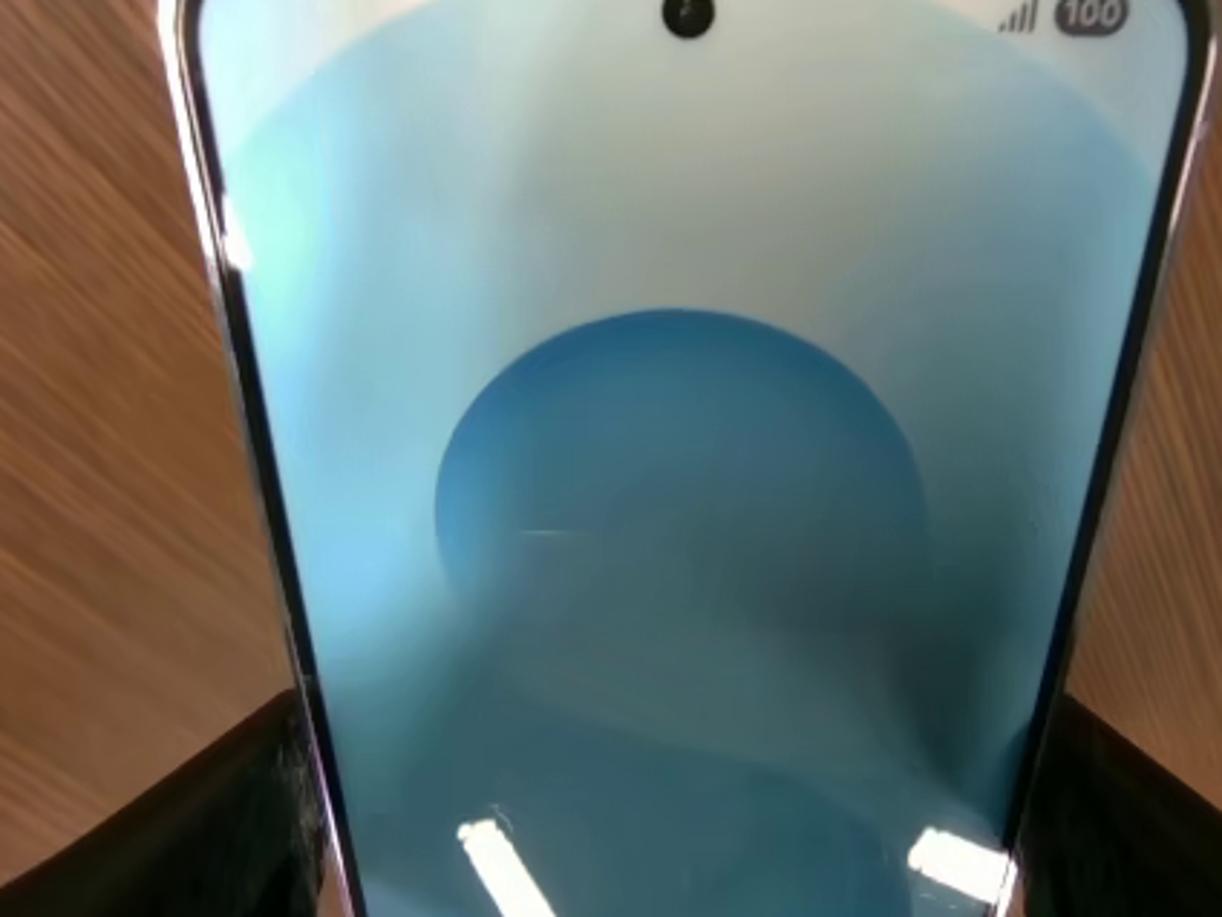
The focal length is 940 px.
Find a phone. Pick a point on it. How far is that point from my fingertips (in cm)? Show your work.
Where the fingertips would meet: at (675, 743), depth ≈ 9.5 cm
Phone: at (687, 191), depth ≈ 6.7 cm
Ahead = object depth - fingertip depth = 6.7 - 9.5 = -2.8 cm
Right of the fingertips ≈ 0.1 cm
Down from the fingertips ≈ -4.9 cm
Total distance = sqrt(ahead^2 + right^2 + down^2) = sqrt((-2.8)^2 + 0.1^2 + (-4.9)^2) = 5.6 cm
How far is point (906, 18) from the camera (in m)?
0.062
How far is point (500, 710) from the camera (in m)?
0.087
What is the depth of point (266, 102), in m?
0.065
